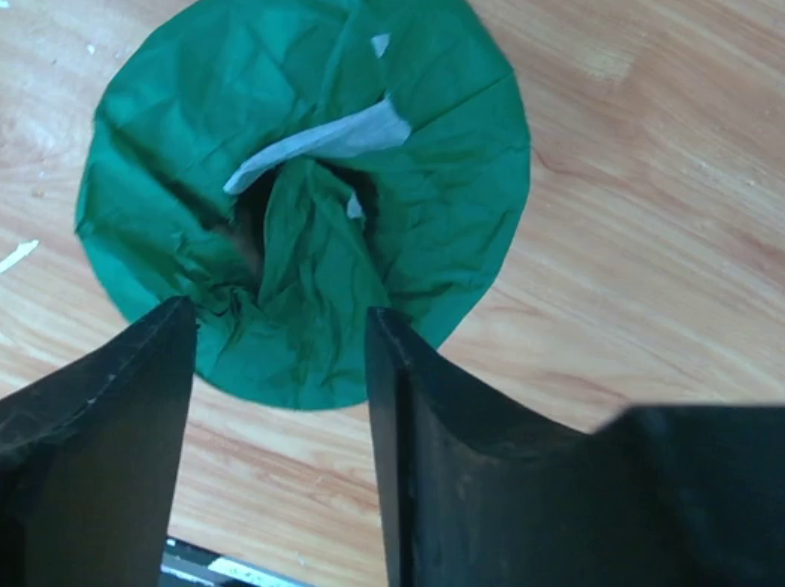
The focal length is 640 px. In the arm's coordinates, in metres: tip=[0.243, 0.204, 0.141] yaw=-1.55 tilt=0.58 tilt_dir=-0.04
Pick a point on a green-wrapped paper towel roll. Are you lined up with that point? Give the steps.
Green-wrapped paper towel roll: pixel (307, 181)
Where the gripper would land: (277, 313)
Offset right in the picture ≈ 0.008 m
Offset up in the picture ≈ 0.030 m
Picture right, in the arm's axes = (cos(yaw), sin(yaw)) = (cos(-1.55), sin(-1.55)) = (0.021, -1.000)
Picture up, in the arm's axes = (-sin(yaw), cos(yaw)) = (1.000, 0.021)
Move = offset right × picture right + offset up × picture up = 0.008 × (0.021, -1.000) + 0.030 × (1.000, 0.021) = (0.030, -0.007) m
New position = tip + move = (0.243, 0.204) + (0.030, -0.007) = (0.273, 0.197) m
Length of the move = √(0.030² + (-0.007)²) = 0.031 m
Lined up (within 0.02 m)? 0.031 ≥ 0.02, so no
